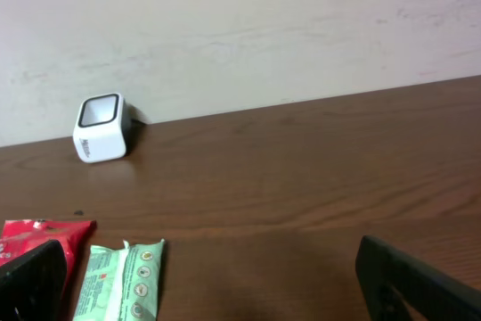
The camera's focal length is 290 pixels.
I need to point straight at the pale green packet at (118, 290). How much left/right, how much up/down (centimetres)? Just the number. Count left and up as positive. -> (7.8, -13.8)
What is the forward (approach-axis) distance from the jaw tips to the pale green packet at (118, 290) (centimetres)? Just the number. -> 11.0
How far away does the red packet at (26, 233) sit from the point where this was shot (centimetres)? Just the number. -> 34.1
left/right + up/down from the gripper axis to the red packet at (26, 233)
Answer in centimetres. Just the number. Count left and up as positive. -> (21.6, -15.1)
